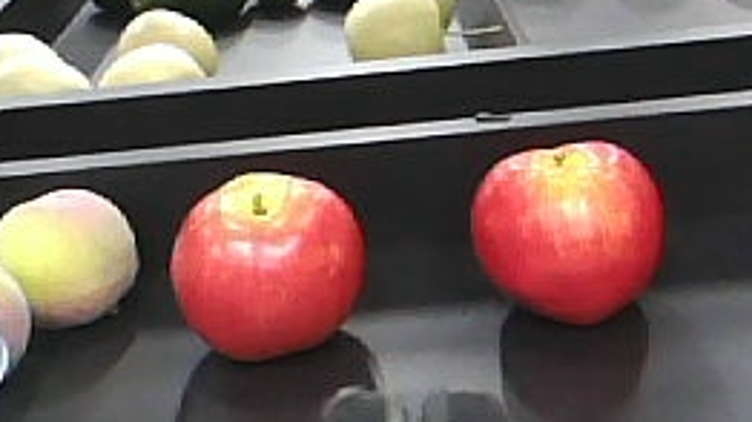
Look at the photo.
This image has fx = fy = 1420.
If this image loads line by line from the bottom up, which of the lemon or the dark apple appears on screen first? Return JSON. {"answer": "the dark apple"}
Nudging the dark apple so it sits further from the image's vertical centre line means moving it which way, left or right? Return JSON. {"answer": "right"}
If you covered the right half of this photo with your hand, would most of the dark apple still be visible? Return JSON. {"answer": "no"}
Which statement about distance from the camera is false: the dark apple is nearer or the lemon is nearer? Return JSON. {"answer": "the lemon is nearer"}
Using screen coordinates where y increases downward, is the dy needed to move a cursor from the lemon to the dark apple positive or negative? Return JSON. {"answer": "positive"}
